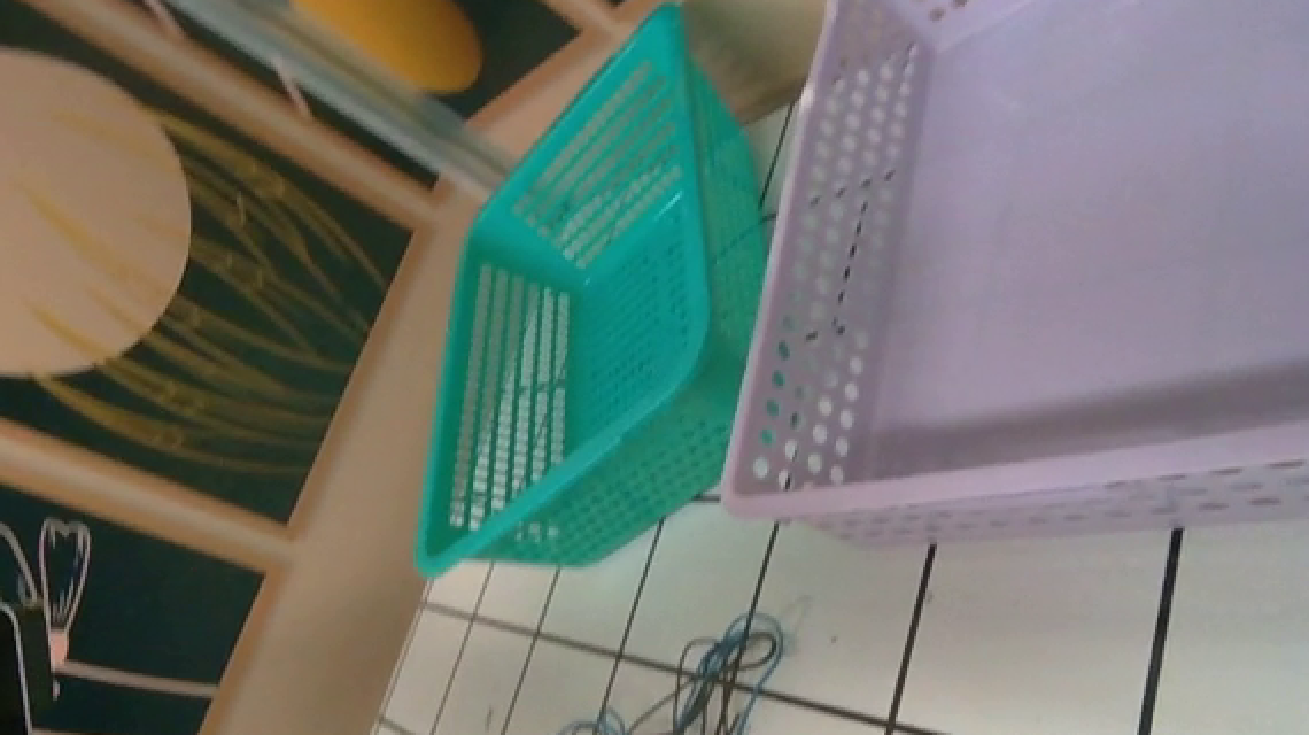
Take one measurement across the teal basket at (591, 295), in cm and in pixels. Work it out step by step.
Real span ≈ 37.5 cm
Opposite edges: (564, 566), (649, 17)
Apparent span = √((649 − 564)² + (566 − 17)²) = 556 px
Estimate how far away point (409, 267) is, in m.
0.876
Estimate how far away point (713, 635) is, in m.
0.482
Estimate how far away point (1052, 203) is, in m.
0.414
